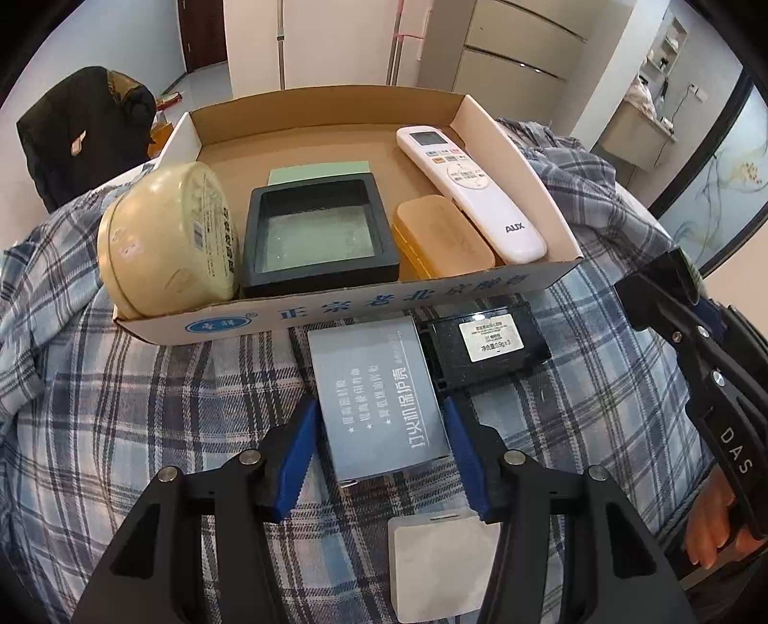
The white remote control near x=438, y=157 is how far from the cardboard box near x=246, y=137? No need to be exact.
16 cm
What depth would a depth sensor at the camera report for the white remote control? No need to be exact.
18 cm
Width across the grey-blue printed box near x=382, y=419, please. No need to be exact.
5 cm
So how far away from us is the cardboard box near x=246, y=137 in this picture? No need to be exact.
19 cm
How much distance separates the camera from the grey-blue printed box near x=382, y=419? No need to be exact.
11 cm
